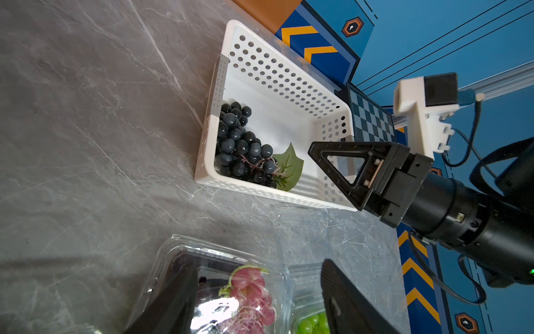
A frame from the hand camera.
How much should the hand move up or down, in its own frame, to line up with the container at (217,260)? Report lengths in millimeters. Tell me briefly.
The gripper should go 81 millimeters down.
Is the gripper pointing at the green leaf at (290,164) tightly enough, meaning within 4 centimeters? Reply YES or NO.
NO
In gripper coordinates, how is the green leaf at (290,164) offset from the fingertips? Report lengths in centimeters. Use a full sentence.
Move the gripper 5 centimeters to the right, 5 centimeters down and 21 centimeters forward.
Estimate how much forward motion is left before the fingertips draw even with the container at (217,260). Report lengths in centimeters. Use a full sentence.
The approach-axis offset between the TCP and the container at (217,260) is 7 centimeters.
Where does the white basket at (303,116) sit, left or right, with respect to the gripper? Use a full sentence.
Relative to my fingers, the white basket at (303,116) is on my right.
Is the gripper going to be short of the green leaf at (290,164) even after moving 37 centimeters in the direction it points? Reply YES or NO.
NO
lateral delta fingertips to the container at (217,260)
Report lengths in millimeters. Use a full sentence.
The TCP must translate sideways to align with the container at (217,260), by 44 millimeters to the left.
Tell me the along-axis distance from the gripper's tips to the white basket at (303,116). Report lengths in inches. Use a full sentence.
For the fingertips to be even with the white basket at (303,116), the arm must advance 14 inches.
